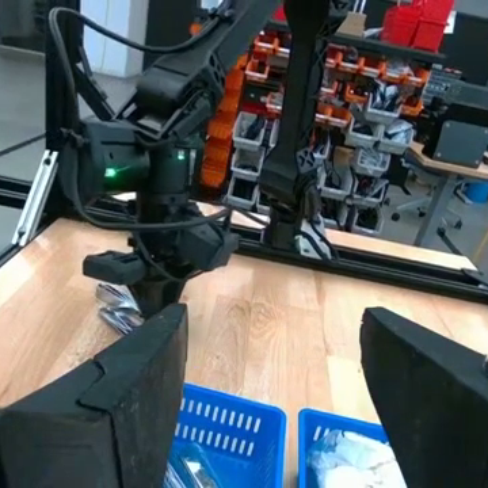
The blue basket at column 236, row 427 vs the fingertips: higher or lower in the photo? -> Lower.
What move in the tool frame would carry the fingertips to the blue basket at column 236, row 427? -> 4 mm left, then 209 mm down, then 186 mm forward.
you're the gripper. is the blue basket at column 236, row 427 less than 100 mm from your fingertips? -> No.
